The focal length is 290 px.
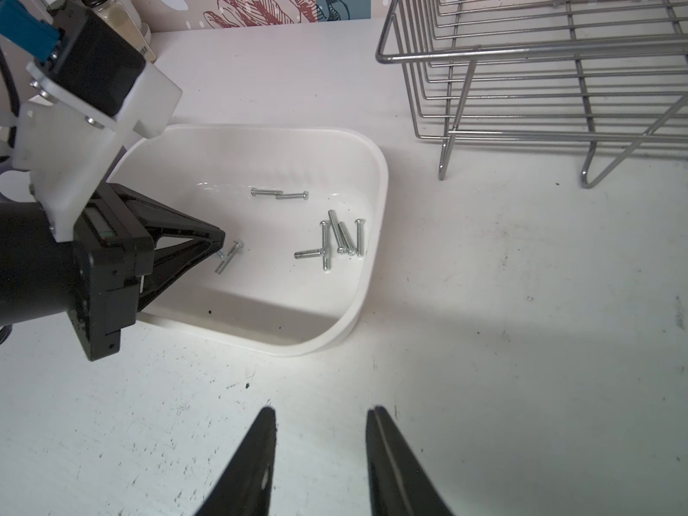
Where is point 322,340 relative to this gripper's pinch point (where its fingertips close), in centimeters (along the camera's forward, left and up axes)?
(7.0, 0.5, 0.6)

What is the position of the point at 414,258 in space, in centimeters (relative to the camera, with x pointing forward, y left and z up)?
(24.8, -5.7, 0.0)

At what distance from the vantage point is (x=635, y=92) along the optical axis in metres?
0.30

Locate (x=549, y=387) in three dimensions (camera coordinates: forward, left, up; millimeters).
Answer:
(197, -129, -76)

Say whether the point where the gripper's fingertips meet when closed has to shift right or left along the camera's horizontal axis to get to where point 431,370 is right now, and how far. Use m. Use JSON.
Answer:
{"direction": "right", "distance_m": 0.068}

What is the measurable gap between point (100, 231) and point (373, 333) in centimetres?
18.1

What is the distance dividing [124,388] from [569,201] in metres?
0.40

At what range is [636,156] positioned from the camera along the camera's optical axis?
26.8 cm

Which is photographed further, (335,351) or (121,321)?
(335,351)

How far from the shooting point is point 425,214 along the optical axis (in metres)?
0.27

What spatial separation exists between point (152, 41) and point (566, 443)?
0.78 m

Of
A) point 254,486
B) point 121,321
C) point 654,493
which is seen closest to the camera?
point 254,486

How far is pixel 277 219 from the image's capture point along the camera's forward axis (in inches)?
11.05

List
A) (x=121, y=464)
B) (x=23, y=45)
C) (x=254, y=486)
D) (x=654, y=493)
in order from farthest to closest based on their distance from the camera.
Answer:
1. (x=121, y=464)
2. (x=654, y=493)
3. (x=23, y=45)
4. (x=254, y=486)

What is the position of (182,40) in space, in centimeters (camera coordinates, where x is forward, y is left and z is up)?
(50.2, 29.8, 37.3)

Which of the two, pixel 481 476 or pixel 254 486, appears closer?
pixel 254 486

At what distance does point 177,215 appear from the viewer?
0.19 metres

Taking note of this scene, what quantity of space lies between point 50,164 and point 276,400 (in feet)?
0.60

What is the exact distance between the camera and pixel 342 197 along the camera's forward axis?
280 millimetres

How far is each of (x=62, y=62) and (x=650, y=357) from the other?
1.127 feet

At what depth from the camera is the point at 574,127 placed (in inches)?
11.43

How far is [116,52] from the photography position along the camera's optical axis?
11.5 cm

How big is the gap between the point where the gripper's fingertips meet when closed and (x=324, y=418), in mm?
118

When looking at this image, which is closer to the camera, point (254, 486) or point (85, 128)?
point (254, 486)

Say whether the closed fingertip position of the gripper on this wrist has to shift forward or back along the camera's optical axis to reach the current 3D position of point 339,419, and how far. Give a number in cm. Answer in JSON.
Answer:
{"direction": "forward", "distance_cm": 10.4}

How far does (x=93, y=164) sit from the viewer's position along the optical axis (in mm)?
124

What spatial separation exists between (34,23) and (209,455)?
9.32 inches
